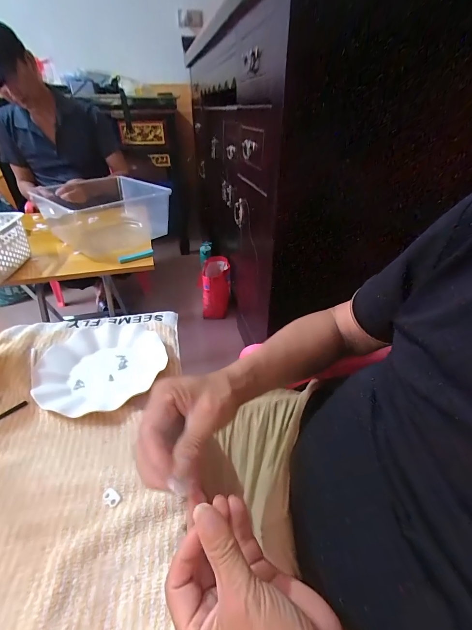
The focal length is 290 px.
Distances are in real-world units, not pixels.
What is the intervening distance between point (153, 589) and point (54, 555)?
0.324 feet

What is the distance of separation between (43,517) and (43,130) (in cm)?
142.4

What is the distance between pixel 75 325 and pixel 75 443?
0.852ft

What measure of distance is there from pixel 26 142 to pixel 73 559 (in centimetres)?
147.7

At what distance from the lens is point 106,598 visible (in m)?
0.247

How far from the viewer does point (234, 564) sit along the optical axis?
19.2 centimetres

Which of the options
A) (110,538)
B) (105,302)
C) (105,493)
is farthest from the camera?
(105,302)

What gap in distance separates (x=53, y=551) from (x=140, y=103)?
6.312ft

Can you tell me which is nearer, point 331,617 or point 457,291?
point 331,617

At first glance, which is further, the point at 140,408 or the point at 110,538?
the point at 140,408

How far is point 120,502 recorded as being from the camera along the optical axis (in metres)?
0.306

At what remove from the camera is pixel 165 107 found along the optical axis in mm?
1741

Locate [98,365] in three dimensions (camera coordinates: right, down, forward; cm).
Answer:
(-22.0, 8.0, 46.7)

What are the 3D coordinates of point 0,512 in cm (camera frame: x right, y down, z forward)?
(-24.0, 20.2, 29.7)

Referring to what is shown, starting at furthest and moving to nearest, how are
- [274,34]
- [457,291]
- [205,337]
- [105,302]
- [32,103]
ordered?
[205,337] > [105,302] > [32,103] > [274,34] > [457,291]

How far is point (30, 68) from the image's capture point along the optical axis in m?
0.945

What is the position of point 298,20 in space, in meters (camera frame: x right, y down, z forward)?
(0.096, -0.451, 0.445)

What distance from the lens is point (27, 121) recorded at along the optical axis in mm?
1137

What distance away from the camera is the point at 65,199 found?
3.786 feet

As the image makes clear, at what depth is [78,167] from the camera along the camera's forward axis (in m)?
1.378

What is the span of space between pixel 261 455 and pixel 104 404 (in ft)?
0.741

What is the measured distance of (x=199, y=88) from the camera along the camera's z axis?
1.756m

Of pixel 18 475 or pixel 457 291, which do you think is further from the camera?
pixel 457 291
